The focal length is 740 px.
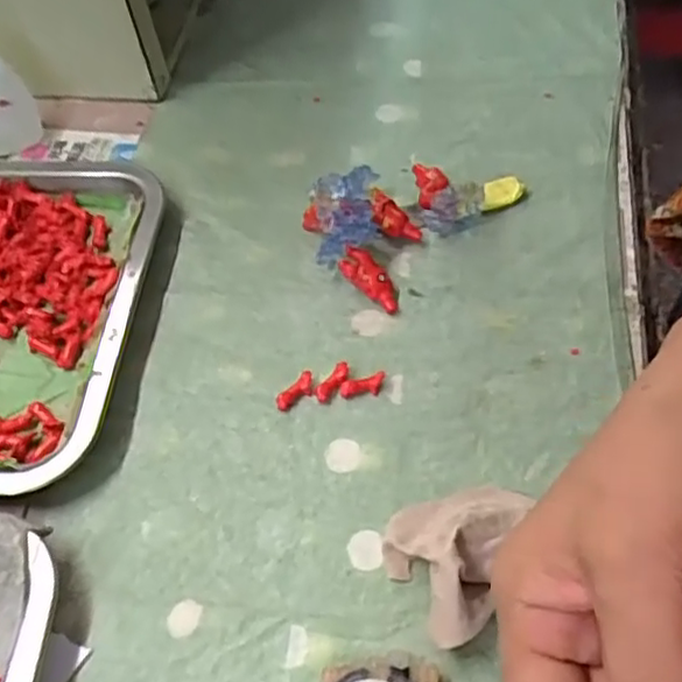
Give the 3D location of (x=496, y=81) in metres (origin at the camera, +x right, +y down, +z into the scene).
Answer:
(0.099, -0.166, 0.473)

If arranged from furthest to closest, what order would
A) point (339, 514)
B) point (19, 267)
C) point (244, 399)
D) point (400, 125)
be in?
point (400, 125)
point (19, 267)
point (244, 399)
point (339, 514)

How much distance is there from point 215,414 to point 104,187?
0.168m

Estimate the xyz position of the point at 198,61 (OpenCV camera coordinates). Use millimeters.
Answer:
(-98, -194, 511)

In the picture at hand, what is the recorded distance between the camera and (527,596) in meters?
0.225

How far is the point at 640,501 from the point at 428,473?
154 mm

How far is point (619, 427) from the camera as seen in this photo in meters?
0.224

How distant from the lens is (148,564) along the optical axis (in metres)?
0.330

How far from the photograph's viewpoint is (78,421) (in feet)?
1.148

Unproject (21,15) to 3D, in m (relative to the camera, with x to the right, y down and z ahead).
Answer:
(-0.200, -0.204, 0.463)

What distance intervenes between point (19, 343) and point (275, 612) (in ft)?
0.665

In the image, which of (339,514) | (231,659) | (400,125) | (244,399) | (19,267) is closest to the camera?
(231,659)

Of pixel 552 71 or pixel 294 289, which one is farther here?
pixel 552 71

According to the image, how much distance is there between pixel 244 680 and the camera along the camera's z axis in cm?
29.9

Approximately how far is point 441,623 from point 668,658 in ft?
0.376

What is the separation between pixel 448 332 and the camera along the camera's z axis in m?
0.383

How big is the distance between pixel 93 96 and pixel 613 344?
1.224 ft

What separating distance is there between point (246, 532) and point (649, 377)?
7.47 inches

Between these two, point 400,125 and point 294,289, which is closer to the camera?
point 294,289

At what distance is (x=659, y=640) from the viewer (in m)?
0.186

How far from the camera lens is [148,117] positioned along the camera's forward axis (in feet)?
1.607

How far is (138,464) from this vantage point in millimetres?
356
